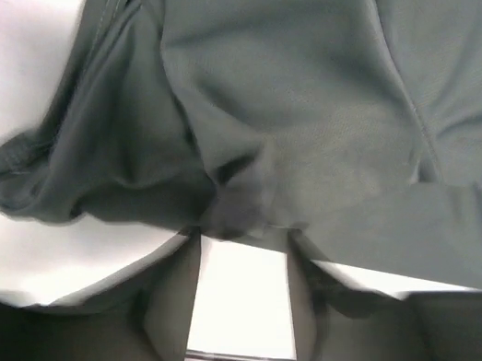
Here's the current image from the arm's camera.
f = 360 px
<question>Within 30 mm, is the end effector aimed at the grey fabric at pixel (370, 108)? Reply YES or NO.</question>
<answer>NO</answer>
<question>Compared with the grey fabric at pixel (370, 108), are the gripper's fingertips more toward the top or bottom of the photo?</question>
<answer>bottom</answer>
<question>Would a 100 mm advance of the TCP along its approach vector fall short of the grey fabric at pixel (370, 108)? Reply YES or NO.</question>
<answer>NO</answer>
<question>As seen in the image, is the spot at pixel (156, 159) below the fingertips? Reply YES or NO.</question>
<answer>NO</answer>
